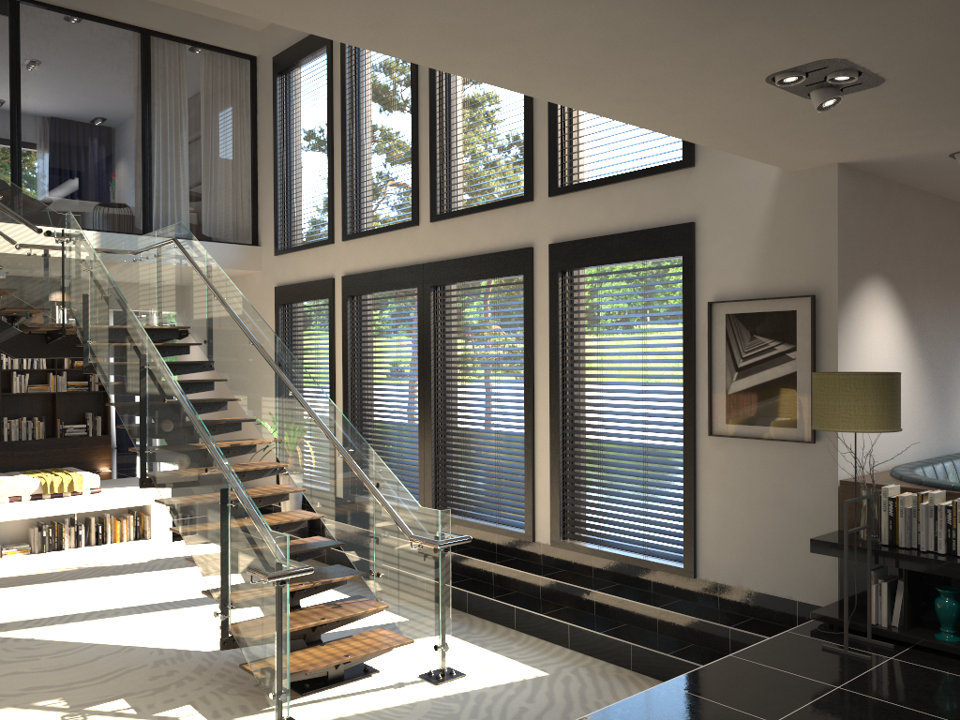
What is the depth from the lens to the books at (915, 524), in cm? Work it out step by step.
Edges: (915, 493), (915, 549)
Physical size parallel to the image plane ≈ 30.1 cm
Apparent size = 549 − 493 = 56 px
Focal length ≈ 830 px
Distance from the camera = focal length × physical size / apparent size = 830 × 30.1 / 56 = 446.1 cm
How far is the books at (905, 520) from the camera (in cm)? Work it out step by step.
Edges: (905, 492), (903, 548)
Physical size parallel to the image plane ≈ 30.6 cm
Apparent size = √((905 − 903)² + (548 − 492)²) = 56 px
Distance from the camera = focal length × physical size / apparent size = 830 × 30.6 / 56 = 453.5 cm
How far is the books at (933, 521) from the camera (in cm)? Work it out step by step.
Edges: (939, 489), (929, 551)
Physical size parallel to the image plane ≈ 33.3 cm
Apparent size = √((939 − 929)² + (551 − 489)²) = 63 px
Distance from the camera = focal length × physical size / apparent size = 830 × 33.3 / 63 = 438.7 cm
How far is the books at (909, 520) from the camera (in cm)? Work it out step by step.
Edges: (908, 492), (906, 548)
Physical size parallel to the image plane ≈ 30.7 cm
Apparent size = √((908 − 906)² + (548 − 492)²) = 56 px
Distance from the camera = focal length × physical size / apparent size = 830 × 30.7 / 56 = 455.0 cm
